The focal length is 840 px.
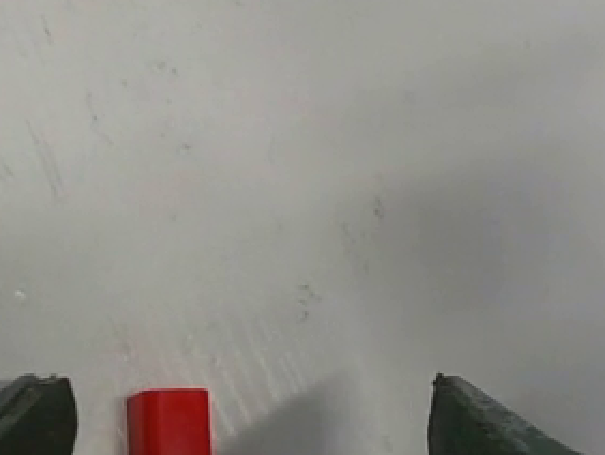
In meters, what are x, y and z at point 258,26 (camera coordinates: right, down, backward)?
(-0.010, -0.045, -0.194)

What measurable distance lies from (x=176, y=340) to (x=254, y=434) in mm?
24

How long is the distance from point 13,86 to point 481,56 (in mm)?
122

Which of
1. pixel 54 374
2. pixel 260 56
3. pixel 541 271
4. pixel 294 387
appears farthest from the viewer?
pixel 541 271

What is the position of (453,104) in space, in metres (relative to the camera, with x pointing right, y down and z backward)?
(0.037, -0.030, -0.216)

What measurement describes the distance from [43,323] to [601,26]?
184 millimetres

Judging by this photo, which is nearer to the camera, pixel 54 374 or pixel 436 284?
pixel 54 374

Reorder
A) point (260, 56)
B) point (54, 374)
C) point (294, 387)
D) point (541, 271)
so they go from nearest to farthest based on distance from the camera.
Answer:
point (54, 374) → point (294, 387) → point (260, 56) → point (541, 271)

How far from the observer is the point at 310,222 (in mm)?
184

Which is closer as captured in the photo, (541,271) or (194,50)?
(194,50)

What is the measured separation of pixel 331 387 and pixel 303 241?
32mm

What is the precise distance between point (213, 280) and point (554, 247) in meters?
0.095

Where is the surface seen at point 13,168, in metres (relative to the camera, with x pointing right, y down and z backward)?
(-0.055, -0.011, -0.157)

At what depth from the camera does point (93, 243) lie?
159 mm

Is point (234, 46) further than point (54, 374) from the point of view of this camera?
Yes

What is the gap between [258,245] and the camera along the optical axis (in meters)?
0.177

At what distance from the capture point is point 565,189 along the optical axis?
22.6 centimetres

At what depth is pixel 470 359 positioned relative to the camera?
0.635 feet

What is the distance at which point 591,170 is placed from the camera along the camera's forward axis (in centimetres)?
23.2

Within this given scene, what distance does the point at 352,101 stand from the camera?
0.201 meters

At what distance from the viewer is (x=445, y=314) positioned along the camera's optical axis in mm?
194

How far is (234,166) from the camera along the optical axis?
0.590 feet

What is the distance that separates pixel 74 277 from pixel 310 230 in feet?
0.175
